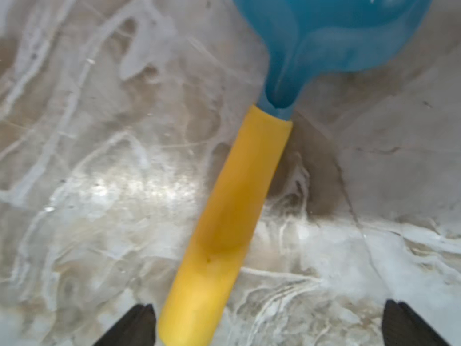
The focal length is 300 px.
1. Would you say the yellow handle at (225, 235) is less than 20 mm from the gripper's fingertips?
no
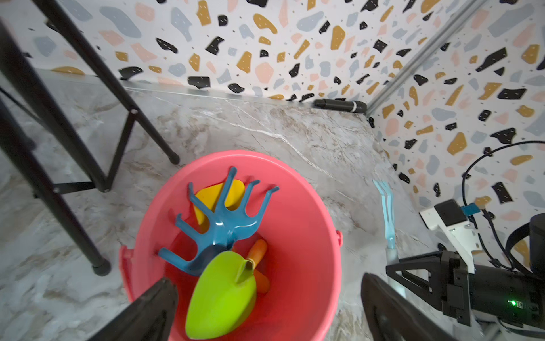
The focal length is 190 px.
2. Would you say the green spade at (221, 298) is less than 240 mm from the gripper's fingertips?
yes
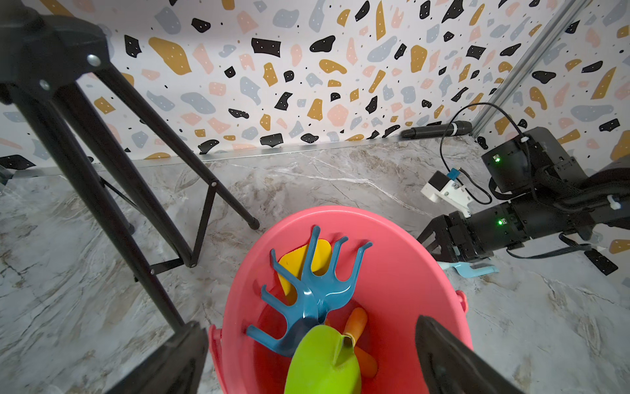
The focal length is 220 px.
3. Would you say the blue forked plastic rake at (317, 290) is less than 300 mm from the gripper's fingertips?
yes
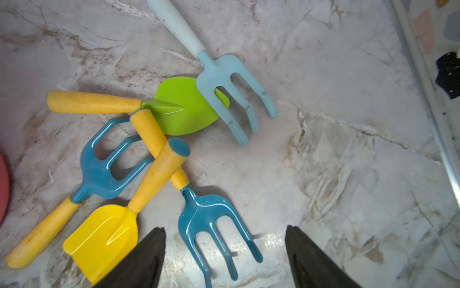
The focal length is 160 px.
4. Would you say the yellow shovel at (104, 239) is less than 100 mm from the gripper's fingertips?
no
